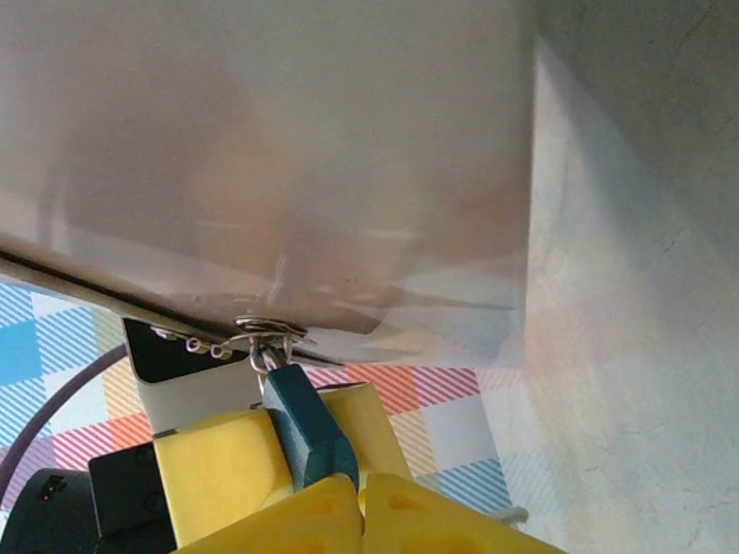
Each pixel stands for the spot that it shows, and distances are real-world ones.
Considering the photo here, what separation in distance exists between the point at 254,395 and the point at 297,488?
0.089m

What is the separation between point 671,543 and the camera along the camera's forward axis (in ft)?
0.787

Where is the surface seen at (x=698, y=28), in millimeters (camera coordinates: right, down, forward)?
(87, -66, 149)

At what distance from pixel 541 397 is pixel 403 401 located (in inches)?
14.49

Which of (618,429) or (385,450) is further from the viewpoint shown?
(618,429)

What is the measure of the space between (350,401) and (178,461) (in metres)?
0.040

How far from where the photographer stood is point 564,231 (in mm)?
275

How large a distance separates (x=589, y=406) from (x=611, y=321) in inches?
2.95

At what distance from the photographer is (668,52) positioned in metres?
0.163

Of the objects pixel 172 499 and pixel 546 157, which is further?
pixel 546 157

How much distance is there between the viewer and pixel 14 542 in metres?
0.203

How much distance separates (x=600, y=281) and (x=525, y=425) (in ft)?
0.835

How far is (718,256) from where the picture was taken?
162 mm

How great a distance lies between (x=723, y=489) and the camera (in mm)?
190

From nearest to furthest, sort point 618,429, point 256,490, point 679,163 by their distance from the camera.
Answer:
point 256,490, point 679,163, point 618,429

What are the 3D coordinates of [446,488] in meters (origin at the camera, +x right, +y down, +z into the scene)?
(0.103, 0.284, 0.726)

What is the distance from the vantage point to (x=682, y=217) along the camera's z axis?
6.92 inches

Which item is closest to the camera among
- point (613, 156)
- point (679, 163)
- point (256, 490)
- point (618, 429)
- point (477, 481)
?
point (256, 490)

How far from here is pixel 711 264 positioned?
167mm

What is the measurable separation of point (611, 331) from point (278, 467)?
19.5cm

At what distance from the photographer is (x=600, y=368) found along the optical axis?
0.891 feet

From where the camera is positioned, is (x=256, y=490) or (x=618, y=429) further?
(x=618, y=429)

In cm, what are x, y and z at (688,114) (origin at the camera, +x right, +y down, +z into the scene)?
(9.2, -4.7, 16.1)
